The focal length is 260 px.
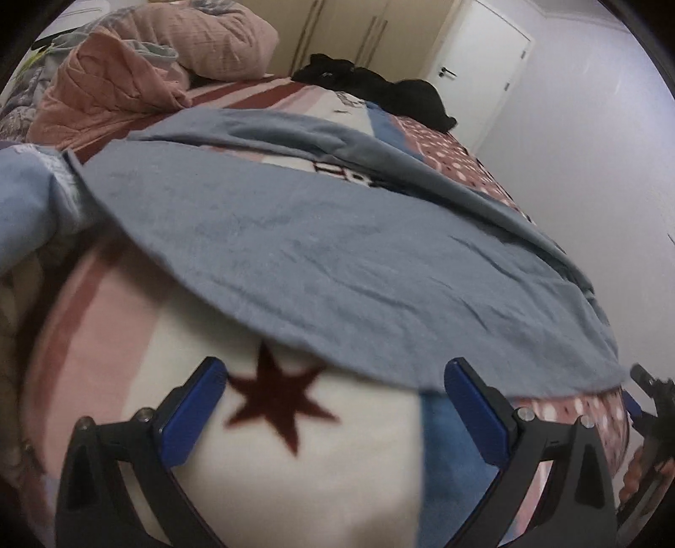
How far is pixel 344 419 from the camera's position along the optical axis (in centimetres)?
10.2

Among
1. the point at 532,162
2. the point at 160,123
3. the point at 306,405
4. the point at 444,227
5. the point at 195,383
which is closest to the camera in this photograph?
the point at 195,383

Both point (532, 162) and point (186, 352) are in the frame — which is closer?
point (186, 352)

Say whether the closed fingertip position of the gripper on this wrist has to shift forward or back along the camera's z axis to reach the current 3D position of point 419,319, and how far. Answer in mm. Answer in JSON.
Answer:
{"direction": "forward", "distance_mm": 22}

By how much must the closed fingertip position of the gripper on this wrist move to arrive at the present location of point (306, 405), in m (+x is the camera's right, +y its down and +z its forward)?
(-0.012, 0.017, -0.029)

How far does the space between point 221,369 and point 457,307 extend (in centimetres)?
15.3

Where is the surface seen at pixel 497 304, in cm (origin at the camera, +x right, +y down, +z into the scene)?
(13.1, 1.6, 18.0)

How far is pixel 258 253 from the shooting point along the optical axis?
0.146m

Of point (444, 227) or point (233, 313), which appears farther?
point (444, 227)

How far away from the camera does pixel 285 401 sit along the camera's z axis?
0.100 meters

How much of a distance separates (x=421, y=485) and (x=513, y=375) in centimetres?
10.6

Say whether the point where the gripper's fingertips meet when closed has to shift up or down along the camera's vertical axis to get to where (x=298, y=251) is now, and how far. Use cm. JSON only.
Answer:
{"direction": "up", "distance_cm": 5.5}

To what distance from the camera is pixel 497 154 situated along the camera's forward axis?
195.1 cm

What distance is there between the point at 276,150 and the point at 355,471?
291 mm

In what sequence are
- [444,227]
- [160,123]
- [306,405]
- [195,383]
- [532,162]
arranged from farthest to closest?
[532,162] → [160,123] → [444,227] → [306,405] → [195,383]

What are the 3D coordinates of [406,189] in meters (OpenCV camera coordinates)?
(0.082, -0.109, 0.278)

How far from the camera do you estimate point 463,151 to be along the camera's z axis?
2.258 ft

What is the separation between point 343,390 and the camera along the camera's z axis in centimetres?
11.1

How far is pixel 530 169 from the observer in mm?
1527

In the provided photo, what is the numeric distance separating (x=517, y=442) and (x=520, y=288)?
209 millimetres

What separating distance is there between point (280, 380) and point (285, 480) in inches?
1.75

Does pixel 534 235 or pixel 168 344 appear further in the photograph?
pixel 534 235

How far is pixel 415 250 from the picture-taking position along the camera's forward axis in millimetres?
199

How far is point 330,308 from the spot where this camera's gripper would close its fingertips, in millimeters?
23

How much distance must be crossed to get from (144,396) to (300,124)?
315mm

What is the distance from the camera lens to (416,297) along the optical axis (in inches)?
6.43

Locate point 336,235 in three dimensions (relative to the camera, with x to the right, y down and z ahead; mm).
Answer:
(1, -34, 176)
